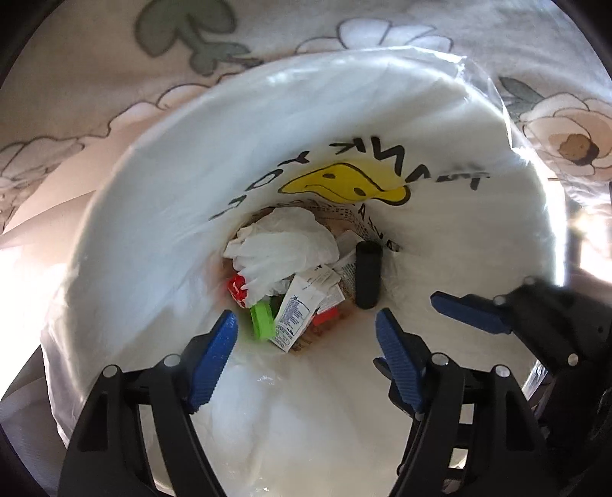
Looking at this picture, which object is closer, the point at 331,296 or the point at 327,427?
the point at 327,427

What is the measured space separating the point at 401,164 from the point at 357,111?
59 mm

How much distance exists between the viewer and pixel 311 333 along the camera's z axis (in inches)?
11.52

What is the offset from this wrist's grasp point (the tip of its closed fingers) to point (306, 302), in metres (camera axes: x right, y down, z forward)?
(-0.002, 0.017, 0.117)

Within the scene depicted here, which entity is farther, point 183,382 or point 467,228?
point 467,228

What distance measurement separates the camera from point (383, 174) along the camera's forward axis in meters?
0.15

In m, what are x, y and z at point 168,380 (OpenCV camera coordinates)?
(-0.048, 0.043, 0.060)

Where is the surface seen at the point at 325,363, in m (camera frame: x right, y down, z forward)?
(0.019, 0.123, 0.245)

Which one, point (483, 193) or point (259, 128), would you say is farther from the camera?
point (483, 193)

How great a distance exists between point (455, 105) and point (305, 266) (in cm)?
20.9

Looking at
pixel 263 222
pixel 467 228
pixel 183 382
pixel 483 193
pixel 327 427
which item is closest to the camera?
pixel 183 382

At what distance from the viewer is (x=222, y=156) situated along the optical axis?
75 mm

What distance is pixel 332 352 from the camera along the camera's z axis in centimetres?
25.9

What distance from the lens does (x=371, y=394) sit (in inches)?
7.55

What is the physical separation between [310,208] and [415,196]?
133mm

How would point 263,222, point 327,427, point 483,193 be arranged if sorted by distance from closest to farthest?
point 483,193
point 327,427
point 263,222

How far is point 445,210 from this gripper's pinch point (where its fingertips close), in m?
0.12

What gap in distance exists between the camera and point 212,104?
0.05 metres

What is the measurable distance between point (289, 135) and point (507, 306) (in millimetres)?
147

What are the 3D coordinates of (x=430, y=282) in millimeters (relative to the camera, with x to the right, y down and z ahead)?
(114, 26, 197)

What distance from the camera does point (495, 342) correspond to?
0.415 feet

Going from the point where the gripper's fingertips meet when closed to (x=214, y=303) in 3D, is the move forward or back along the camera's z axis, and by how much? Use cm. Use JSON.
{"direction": "forward", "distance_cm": 7.1}

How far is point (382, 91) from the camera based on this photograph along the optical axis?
0.07 metres

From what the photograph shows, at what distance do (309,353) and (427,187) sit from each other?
0.723 ft

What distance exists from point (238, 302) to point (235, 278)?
0.092 ft

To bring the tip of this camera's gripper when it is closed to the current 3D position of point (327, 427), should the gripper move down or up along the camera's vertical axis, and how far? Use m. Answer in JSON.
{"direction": "down", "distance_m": 0.112}

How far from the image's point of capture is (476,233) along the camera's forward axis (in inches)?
5.07
